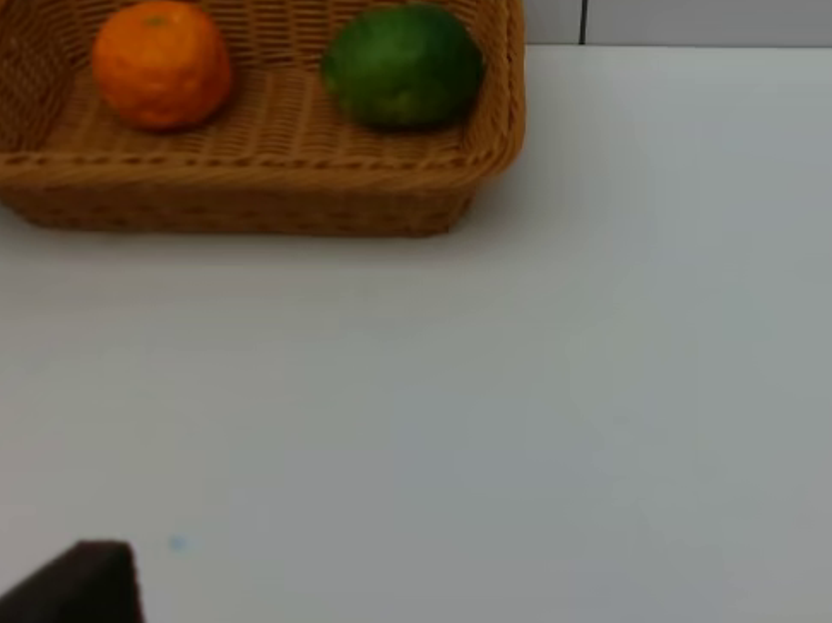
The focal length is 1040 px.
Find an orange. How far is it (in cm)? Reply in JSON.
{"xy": [163, 69], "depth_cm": 55.6}
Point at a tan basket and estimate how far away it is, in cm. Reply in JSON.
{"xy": [276, 166], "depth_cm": 48.4}
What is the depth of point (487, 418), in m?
0.467
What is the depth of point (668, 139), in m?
0.604
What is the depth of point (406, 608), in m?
0.404
